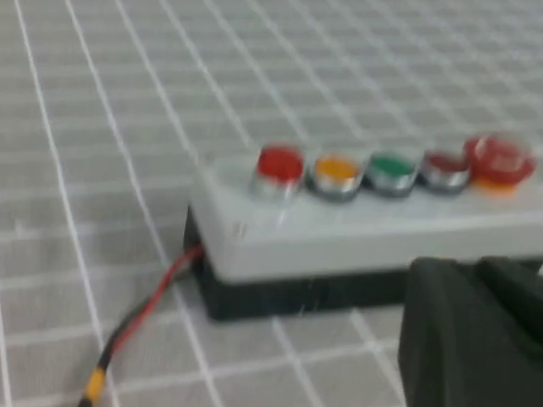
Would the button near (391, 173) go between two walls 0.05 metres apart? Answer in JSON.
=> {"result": true}
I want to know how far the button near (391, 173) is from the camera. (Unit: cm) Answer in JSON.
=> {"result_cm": 39.5}
